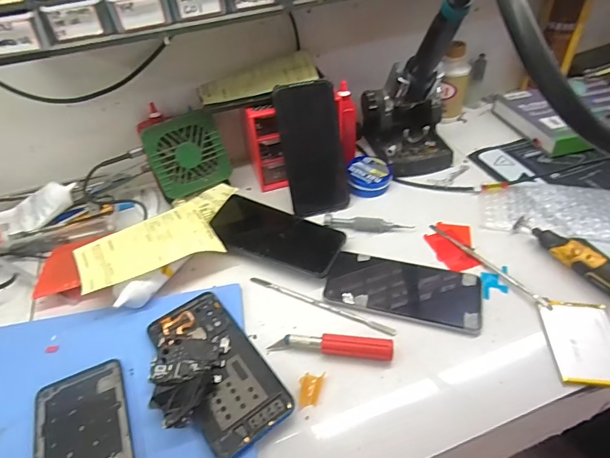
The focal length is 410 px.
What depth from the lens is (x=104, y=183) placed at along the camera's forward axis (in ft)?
1.82

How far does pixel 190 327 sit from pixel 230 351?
51 mm

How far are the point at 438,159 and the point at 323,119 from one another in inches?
7.43

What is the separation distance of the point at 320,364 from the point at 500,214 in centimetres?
30.5

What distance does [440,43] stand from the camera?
1.612 feet

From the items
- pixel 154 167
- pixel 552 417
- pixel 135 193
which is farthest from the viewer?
pixel 135 193

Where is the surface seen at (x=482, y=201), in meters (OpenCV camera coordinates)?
(0.232, -0.035, 0.538)

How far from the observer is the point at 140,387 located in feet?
1.22

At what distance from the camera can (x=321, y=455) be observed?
0.34 m

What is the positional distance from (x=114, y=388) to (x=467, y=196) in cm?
46.8

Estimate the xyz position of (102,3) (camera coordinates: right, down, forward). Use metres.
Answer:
(-0.185, -0.205, 0.376)

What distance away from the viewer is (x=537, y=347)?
384mm

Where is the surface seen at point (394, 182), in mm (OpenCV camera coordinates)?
(126, -65, 581)

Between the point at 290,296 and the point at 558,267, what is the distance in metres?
0.30

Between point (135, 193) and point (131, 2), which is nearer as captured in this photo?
point (131, 2)

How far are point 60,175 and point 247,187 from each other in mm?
265

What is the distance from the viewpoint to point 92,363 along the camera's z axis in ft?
1.29

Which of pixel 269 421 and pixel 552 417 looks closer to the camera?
pixel 269 421

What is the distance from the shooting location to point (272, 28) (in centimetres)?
56.0

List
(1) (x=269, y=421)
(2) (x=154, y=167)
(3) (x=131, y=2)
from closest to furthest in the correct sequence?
(1) (x=269, y=421) < (3) (x=131, y=2) < (2) (x=154, y=167)

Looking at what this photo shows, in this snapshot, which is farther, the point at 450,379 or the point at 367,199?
the point at 367,199

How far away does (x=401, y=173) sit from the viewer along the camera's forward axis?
0.59m

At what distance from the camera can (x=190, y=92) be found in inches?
22.22
